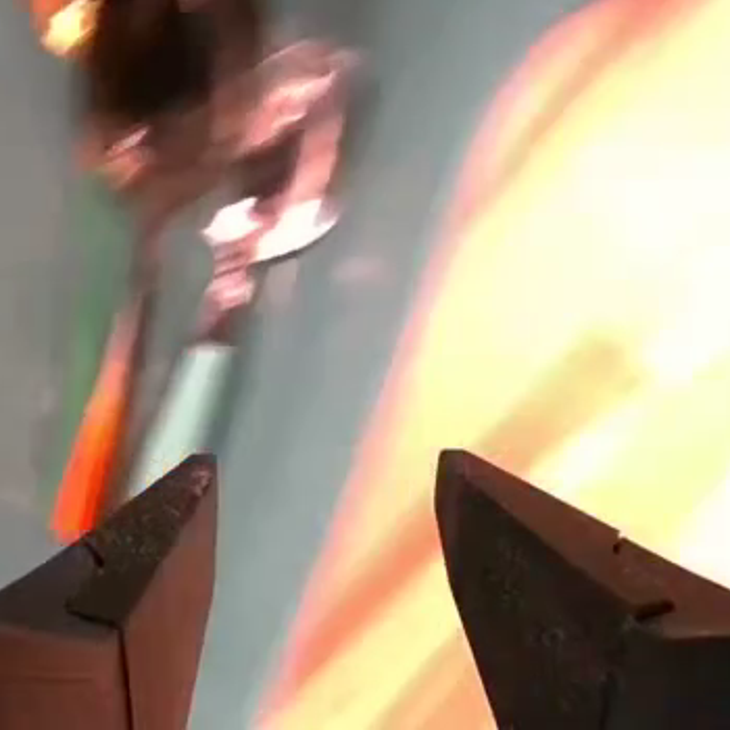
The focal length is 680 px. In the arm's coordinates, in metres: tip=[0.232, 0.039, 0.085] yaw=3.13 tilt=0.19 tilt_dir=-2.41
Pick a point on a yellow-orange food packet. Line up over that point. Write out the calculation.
Yellow-orange food packet: pixel (639, 293)
Where the gripper would land: (256, 349)
Gap right in the image ≈ 0.130 m
Gap up in the image ≈ 0.015 m
Image right, in the arm's axes = (cos(yaw), sin(yaw)) = (cos(3.13), sin(3.13)) = (-1.000, 0.012)
Image up, in the arm's axes = (-sin(yaw), cos(yaw)) = (-0.012, -1.000)
Move = gap right · image right + gap up · image up = 0.130 · (-1.000, 0.012) + 0.015 · (-0.012, -1.000) = (-0.130, -0.013) m
Target = tip + move = (0.232, 0.039) + (-0.130, -0.013) = (0.102, 0.026) m
Distance to move = √((-0.130)² + (-0.013)²) = 0.131 m
Lined up before moving (within 0.02 m)? 0.131 ≥ 0.02, so no
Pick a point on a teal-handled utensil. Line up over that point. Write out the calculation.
Teal-handled utensil: pixel (201, 386)
Where the gripper would land: (256, 349)
Gap right in the image ≈ -0.018 m
Gap up in the image ≈ -0.011 m
Image right, in the arm's axes = (cos(yaw), sin(yaw)) = (cos(3.13), sin(3.13)) = (-1.000, 0.012)
Image up, in the arm's axes = (-sin(yaw), cos(yaw)) = (-0.012, -1.000)
Move = gap right · image right + gap up · image up = -0.018 · (-1.000, 0.012) + (-0.011) · (-0.012, -1.000) = (0.018, 0.011) m
Target = tip + move = (0.232, 0.039) + (0.018, 0.011) = (0.250, 0.050) m
Distance to move = √(0.018² + 0.011²) = 0.021 m
Lined up before moving (within 0.02 m)? 0.021 ≥ 0.02, so no
